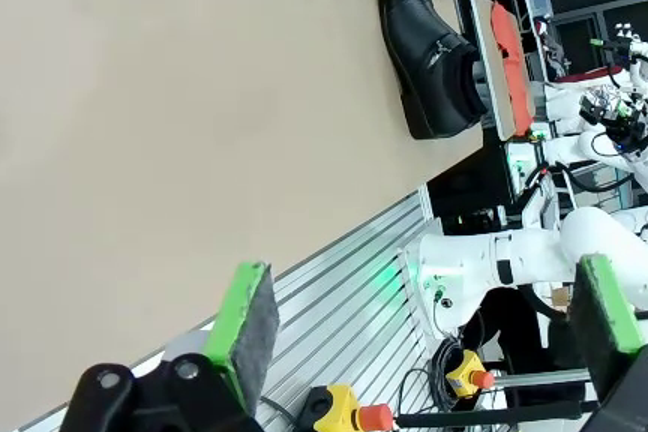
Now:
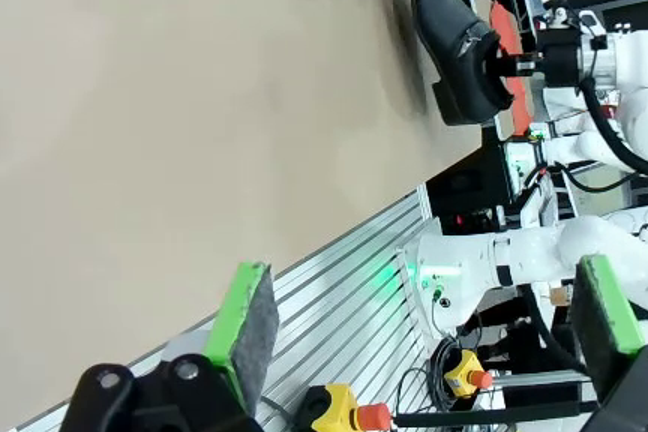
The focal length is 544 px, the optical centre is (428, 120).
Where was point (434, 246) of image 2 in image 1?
[435, 247]
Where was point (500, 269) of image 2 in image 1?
[501, 268]
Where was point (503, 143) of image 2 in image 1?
[504, 143]
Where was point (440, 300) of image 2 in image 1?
[441, 301]
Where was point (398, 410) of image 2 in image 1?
[400, 410]
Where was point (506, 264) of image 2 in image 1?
[507, 263]
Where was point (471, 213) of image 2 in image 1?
[473, 214]
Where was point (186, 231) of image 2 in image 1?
[188, 233]
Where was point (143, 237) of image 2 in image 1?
[145, 239]
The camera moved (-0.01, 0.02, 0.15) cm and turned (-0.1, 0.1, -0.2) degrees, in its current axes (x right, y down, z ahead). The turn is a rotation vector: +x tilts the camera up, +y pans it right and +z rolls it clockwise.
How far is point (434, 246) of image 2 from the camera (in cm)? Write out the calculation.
Same point in image 1: (435, 247)
Lens distortion: small
With the camera's turn undone = (435, 247) rotated by (0.1, -0.1, 0.2) degrees = (434, 246)
Shift in x = 434 - 434 = 0 px, too small to triangulate
Estimated depth ≈ 105.5 cm
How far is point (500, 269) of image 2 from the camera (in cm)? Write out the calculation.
Same point in image 1: (501, 268)
Lens distortion: small
With the camera's turn undone = (501, 268) rotated by (0.1, -0.1, 0.2) degrees = (499, 267)
Shift in y = 267 - 269 = -2 px, too small to triangulate
Estimated depth ≈ 101.4 cm
